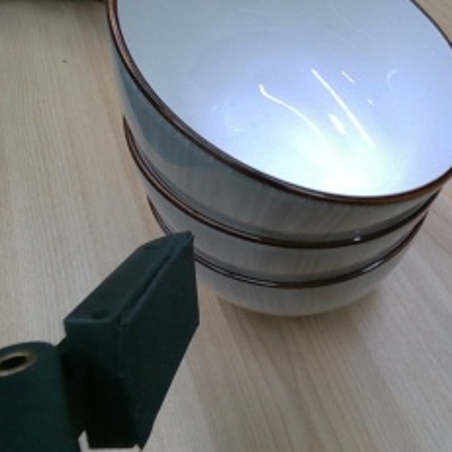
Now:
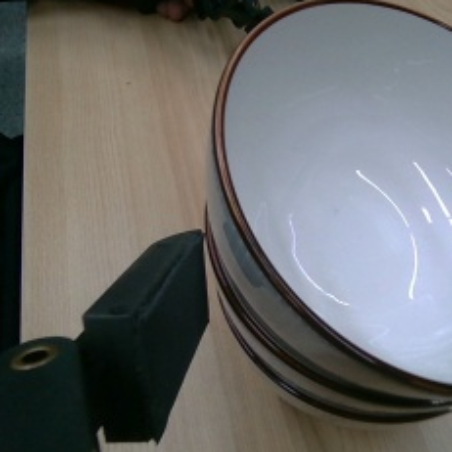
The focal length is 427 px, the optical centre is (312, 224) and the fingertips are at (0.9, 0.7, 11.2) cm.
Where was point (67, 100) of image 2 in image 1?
[3, 79]
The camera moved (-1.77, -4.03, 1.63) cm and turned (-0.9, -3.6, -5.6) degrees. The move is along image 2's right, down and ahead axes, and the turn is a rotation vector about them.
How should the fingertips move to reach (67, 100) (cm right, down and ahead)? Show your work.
Same point in image 1: (3, 79)
Lens distortion: small
With the camera's turn undone = (3, 79) rotated by (0.9, 3.6, 5.6) degrees = (56, 50)
Parallax in y = 50 - 100 = -50 px
Pixels from centre = 50 - 224 = -174 px
Depth = (focal length · move down - pixels from centre · move ahead) / parallax = (427 · (-4.03) - (-174) · 1.63) / (-50) = (-1720.81 - (-283.62)) / (-50) = -1437.19 / (-50) = 28.7 cm
Right of the camera ≈ -16.6 cm
Down from the camera ≈ -8.4 cm
From the fingertips = (right, down, depth) - fingertips = (-16.6, -8.4, 28.7) - (0.9, 0.7, 11.2) = (-17.5, -9.1, 17.5) cm
Between the fingers? no
